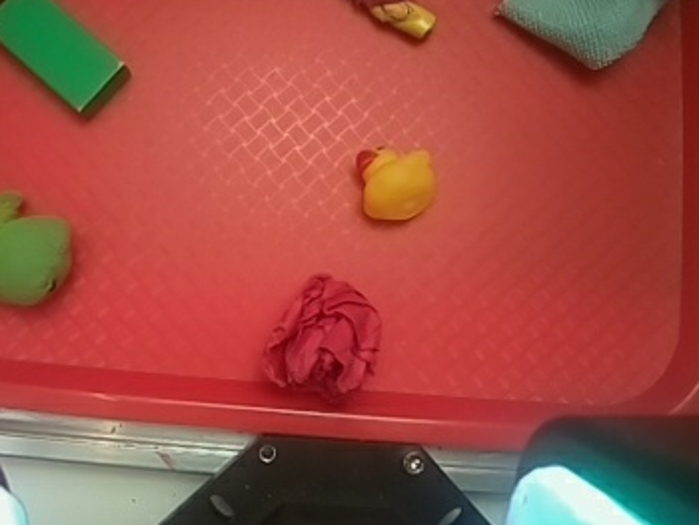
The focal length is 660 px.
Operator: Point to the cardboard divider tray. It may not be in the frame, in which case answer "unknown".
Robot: unknown
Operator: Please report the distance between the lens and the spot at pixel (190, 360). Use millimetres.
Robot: 281 millimeters
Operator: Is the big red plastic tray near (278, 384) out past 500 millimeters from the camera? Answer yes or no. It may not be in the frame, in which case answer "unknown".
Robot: no
